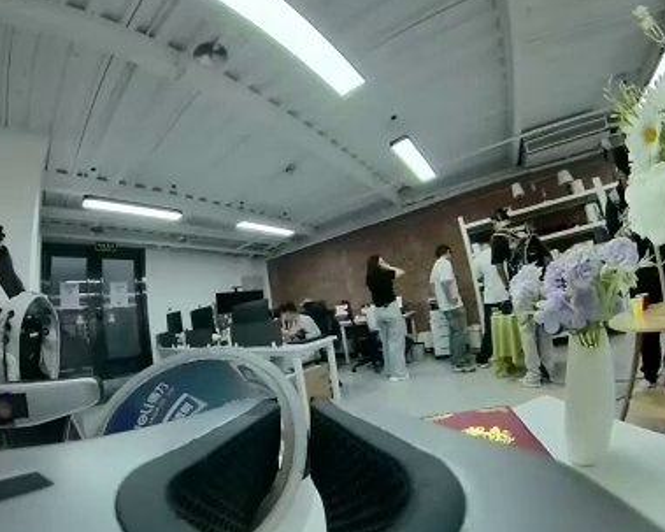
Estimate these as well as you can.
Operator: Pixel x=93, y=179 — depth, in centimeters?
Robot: 229.7
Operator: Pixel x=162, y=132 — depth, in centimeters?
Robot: 205.3
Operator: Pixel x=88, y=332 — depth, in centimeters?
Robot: 319.1
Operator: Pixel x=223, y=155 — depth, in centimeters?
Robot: 268.9
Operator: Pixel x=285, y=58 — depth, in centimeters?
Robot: 169.6
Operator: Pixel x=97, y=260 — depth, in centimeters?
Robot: 350.7
